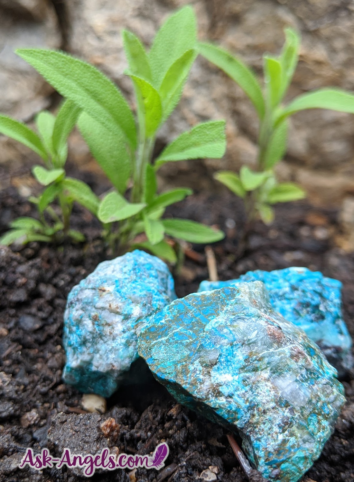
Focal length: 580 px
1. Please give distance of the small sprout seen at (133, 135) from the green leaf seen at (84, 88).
Around 2 centimetres
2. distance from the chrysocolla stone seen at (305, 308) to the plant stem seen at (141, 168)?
Around 8 centimetres
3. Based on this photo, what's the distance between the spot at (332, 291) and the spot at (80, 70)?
Around 11 centimetres
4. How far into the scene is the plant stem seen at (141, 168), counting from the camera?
Around 21 centimetres
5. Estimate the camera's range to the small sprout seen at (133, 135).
Around 20 centimetres
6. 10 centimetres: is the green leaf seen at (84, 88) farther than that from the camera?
Yes
